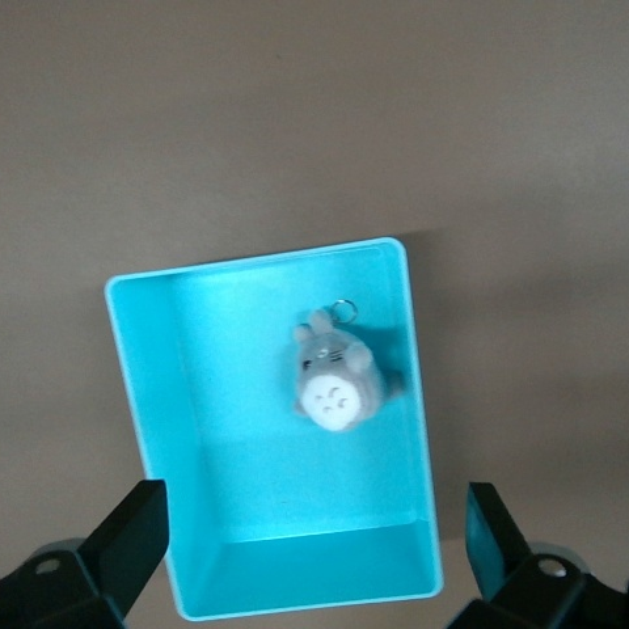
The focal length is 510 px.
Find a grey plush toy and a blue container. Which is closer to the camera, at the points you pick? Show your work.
Grey plush toy: pixel (342, 389), depth ≈ 44.3 cm
Blue container: pixel (296, 516), depth ≈ 54.9 cm
Comparison: 44.3 < 54.9
Closer: grey plush toy
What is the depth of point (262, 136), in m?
0.477
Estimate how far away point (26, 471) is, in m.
0.544
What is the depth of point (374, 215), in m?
0.489
